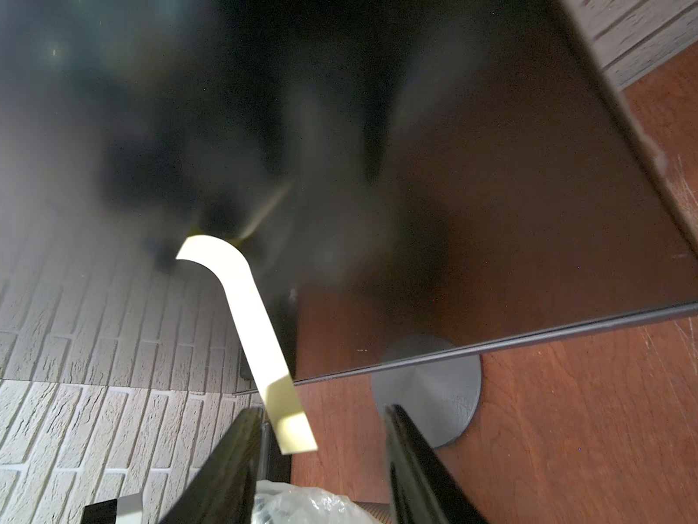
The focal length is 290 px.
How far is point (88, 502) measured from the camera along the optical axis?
58.3cm

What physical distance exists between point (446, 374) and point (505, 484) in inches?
4.72

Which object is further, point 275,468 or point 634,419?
point 275,468

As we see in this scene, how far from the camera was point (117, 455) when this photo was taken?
0.64m

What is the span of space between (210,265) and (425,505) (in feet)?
0.29

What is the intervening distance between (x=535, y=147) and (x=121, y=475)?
931 mm

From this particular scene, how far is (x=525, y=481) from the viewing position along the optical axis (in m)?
0.33

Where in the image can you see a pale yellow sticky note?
(254, 326)

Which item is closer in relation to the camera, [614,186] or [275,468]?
[614,186]

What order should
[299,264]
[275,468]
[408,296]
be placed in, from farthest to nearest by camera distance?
[275,468] → [408,296] → [299,264]

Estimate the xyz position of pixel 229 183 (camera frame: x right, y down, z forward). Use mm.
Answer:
(-32, -20, 75)

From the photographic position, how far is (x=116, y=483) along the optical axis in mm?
624

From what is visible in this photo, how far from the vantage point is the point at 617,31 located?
1.100 ft

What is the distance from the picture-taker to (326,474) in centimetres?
55.7

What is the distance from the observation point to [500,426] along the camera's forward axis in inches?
14.10

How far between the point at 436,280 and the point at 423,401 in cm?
35.9

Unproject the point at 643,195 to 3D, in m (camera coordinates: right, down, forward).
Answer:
(0.078, -0.017, 0.086)

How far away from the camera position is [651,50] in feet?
1.15
